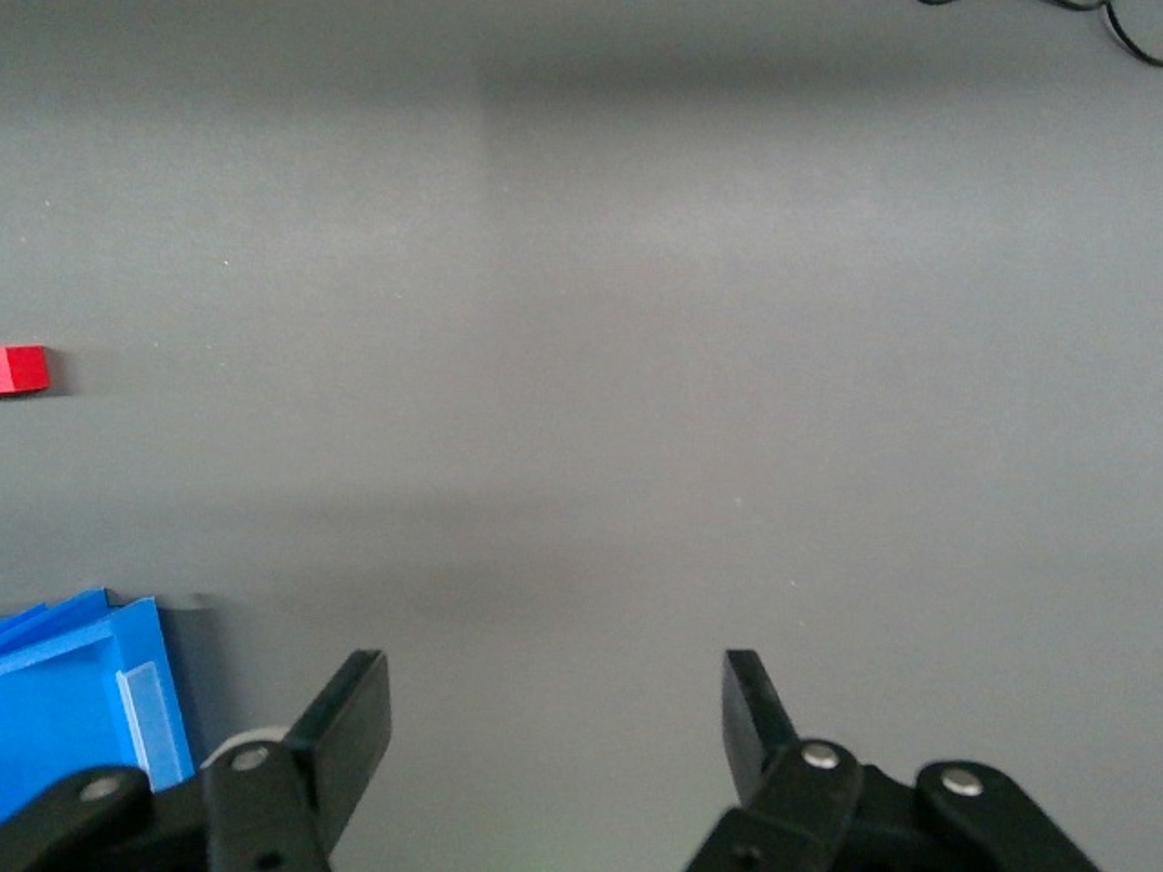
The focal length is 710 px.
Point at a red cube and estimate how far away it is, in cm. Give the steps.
Pixel: (24, 369)
Opposite edges: (25, 346), (25, 393)
Size in the image = 393 − 346 = 47 px
Physical size ≈ 3.8 cm
Depth = focal length × physical size ÷ size in the image = 710 × 3.8 ÷ 47 = 57.4 cm
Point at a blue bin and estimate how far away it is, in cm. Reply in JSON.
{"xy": [71, 700], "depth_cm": 64.0}
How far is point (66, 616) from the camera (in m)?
0.583
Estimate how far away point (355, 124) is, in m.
0.535
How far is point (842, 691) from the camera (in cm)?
61.5
